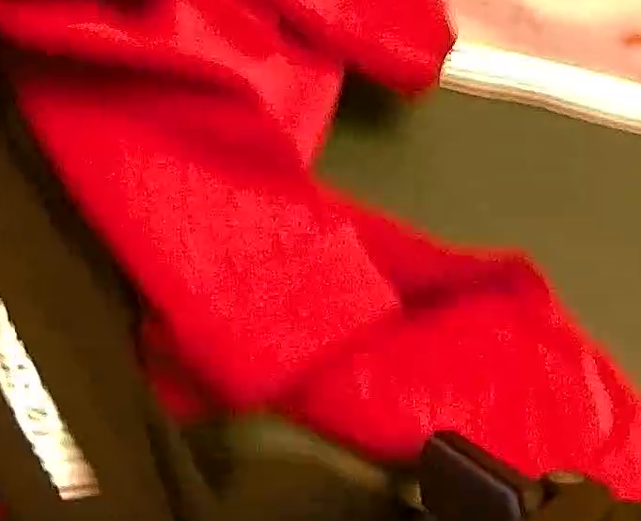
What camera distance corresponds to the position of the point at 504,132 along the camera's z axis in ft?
0.78

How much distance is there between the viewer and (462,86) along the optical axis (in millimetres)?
251

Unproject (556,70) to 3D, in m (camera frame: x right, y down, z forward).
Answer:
(0.099, -0.076, 0.263)

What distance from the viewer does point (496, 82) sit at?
9.99 inches

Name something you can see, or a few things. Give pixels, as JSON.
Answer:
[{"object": "red garment", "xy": [109, 69]}]

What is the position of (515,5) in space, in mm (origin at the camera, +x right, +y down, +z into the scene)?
(97, -121, 308)

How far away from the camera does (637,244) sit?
21.8 cm

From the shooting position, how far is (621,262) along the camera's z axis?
213mm

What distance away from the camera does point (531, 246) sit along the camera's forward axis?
0.21m

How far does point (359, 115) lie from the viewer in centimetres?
23.5

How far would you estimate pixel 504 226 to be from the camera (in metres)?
0.22
